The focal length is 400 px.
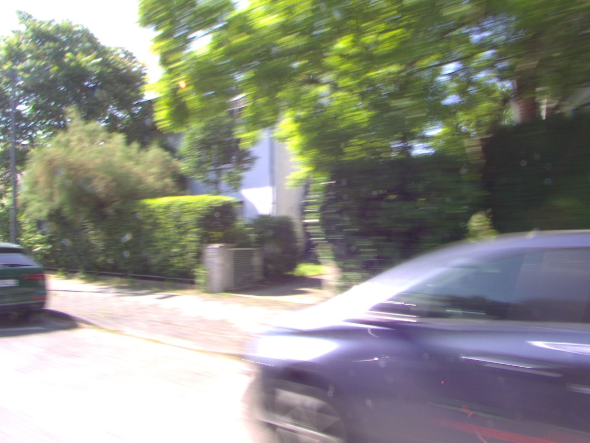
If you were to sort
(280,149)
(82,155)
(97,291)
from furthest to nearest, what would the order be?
(280,149) > (82,155) > (97,291)

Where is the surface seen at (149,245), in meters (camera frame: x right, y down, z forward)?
(-3.98, 0.63, 11.29)

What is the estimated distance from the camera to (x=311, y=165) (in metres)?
9.45

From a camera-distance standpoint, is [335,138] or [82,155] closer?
[335,138]

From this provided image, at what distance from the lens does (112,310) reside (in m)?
7.95

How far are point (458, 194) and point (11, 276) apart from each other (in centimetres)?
768

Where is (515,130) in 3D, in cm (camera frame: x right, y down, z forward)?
(347, -138, 628)

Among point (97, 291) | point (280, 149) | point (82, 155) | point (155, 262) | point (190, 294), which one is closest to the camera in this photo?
point (190, 294)

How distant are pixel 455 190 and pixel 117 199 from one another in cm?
1092

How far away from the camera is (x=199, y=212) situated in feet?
33.6

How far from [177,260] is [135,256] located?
1.82 m

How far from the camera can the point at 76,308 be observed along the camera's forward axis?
8.27 meters

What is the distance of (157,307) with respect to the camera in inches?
326

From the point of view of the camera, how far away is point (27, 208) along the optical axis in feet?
52.7

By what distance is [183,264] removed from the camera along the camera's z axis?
10.5 m

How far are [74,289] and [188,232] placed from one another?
11.2ft

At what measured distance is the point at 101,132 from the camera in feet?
42.5

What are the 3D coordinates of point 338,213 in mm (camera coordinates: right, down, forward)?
(818, -134, 7566)

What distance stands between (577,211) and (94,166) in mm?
11509

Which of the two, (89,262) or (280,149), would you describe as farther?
(280,149)

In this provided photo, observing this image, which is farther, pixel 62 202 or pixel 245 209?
pixel 245 209

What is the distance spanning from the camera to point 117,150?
45.2 ft

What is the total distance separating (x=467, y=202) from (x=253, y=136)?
13.1 feet
